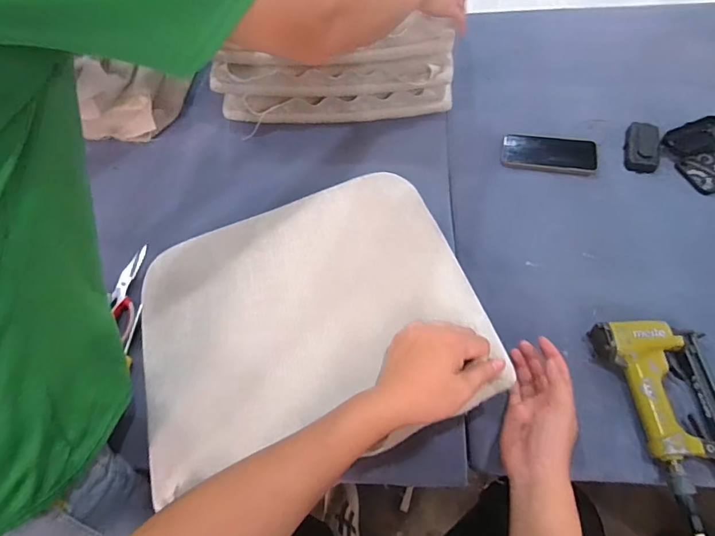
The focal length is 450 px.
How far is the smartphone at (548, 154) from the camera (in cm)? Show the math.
Edge pixels: (501, 150), (597, 158)
Physical size across the line of sight ≈ 17.0 cm
Apparent size = √((597 − 501)² + (158 − 150)²) = 96 px
Depth = focal length × physical size ÷ apparent size = 450 × 17.0 ÷ 96 = 79.7 cm
